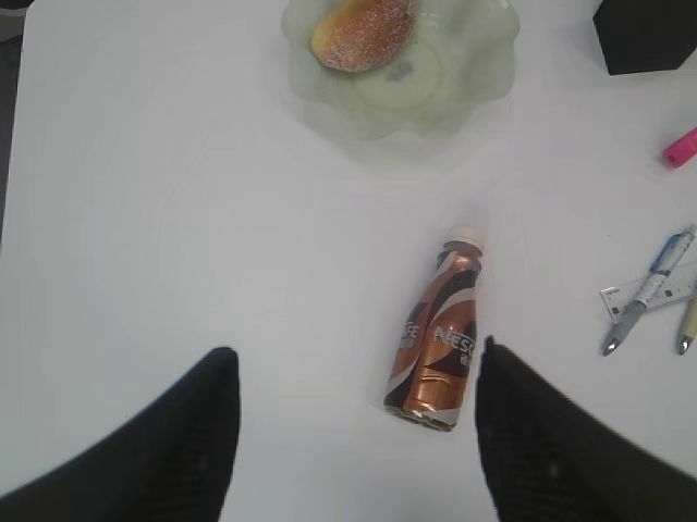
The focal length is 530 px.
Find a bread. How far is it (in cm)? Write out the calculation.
Position in the image: (362, 35)
Edge pixels: (314, 35), (410, 35)
Span in the image = 410 - 314 = 96 px
Real span ~ 9.1 cm
Depth = focal length * real span / span in the image = 530 * 9.1 / 96 = 50.2 cm
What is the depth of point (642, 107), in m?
0.527
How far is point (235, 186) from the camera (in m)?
0.504
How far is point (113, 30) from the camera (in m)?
0.558
